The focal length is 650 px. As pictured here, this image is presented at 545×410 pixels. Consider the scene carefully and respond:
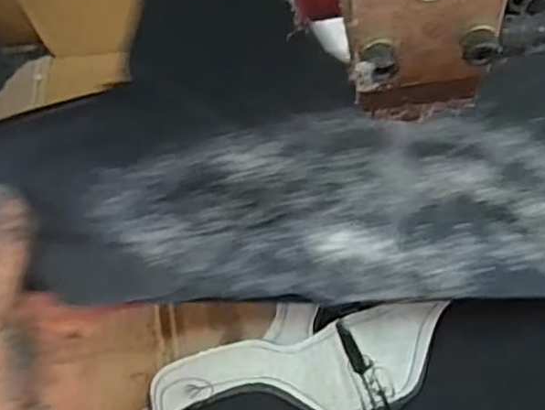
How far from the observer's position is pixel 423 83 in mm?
162

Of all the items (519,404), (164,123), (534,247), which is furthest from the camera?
(519,404)

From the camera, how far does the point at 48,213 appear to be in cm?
29.6

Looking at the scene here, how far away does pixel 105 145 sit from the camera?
1.010ft

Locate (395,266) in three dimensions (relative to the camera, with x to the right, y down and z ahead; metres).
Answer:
(0.055, 0.028, 0.291)

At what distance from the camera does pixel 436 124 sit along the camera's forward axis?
0.984ft

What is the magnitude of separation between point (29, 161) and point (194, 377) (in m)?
0.192

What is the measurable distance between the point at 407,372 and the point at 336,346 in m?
0.047

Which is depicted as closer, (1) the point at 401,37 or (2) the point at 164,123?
(1) the point at 401,37

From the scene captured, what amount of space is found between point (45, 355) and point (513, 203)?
221 mm

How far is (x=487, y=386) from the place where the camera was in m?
0.396

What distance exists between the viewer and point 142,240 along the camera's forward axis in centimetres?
29.2

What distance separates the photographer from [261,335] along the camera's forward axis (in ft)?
1.482

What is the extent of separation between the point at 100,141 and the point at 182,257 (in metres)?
0.068

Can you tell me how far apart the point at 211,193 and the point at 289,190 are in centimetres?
3.4

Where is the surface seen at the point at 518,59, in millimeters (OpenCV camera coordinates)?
(118, -70, 300)

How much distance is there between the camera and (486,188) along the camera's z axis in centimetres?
29.1

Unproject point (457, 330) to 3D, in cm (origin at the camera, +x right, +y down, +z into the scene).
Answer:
(11.5, 7.8, 40.2)

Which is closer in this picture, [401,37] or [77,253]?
[401,37]

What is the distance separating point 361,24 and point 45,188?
0.656 feet

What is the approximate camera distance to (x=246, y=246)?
0.945ft

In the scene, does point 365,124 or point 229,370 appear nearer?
point 365,124

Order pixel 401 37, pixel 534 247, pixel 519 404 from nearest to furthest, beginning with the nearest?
pixel 401 37
pixel 534 247
pixel 519 404
